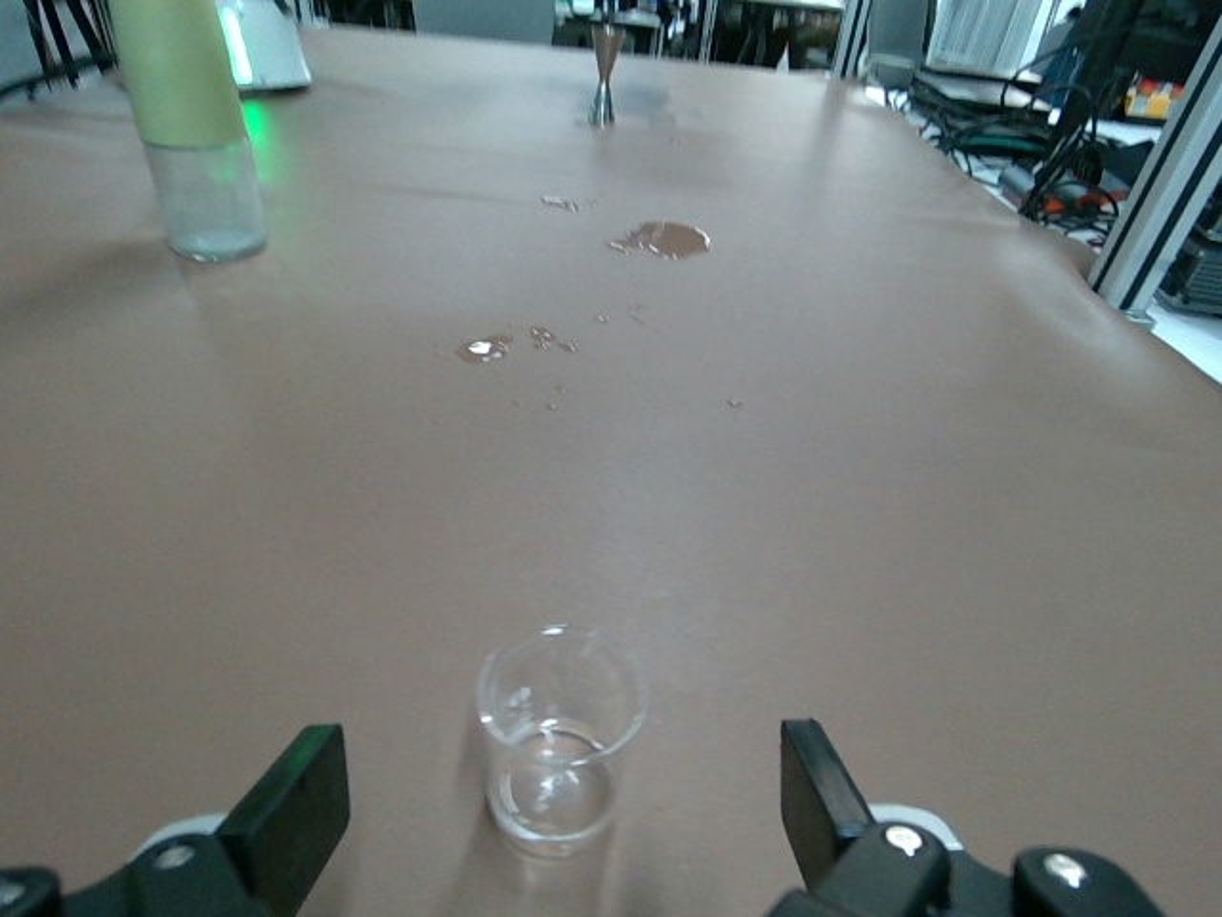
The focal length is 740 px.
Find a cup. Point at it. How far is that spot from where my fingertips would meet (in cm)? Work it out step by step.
Where the fingertips would meet: at (566, 730), depth ≈ 16.4 cm
Cup: at (554, 738), depth ≈ 26.9 cm
Ahead = object depth − fingertip depth = 26.9 − 16.4 = 10.5 cm
Right of the fingertips ≈ -1.1 cm
Down from the fingertips ≈ 4.1 cm
Distance = √(ahead² + right² + down²) = √(10.5² + (-1.1)² + 4.1²) = 11.3 cm
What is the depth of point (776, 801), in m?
0.257
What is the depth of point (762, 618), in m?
0.326
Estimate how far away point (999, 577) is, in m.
0.361
